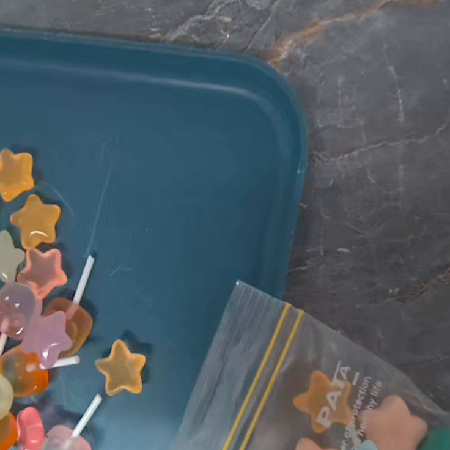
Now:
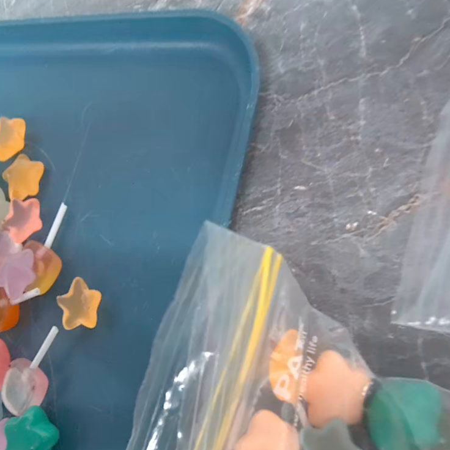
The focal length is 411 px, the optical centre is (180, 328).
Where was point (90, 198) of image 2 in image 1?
[120, 249]
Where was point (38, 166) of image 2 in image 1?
[54, 210]
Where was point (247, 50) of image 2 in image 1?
[293, 107]
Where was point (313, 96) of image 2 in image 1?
[354, 157]
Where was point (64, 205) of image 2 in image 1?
[90, 256]
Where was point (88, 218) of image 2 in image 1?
[120, 272]
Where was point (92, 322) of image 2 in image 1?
[137, 387]
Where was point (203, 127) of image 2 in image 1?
[243, 181]
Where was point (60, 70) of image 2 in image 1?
[68, 96]
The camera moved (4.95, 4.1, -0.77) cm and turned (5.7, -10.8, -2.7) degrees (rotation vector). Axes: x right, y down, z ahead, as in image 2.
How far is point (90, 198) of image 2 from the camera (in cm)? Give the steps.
In image 1: (120, 249)
Lens distortion: small, but non-square pixels can throw off triangulation
Estimated depth: about 18.7 cm
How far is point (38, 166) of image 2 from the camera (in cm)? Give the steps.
In image 1: (54, 210)
Lens distortion: small, but non-square pixels can throw off triangulation
Estimated depth: about 19.7 cm
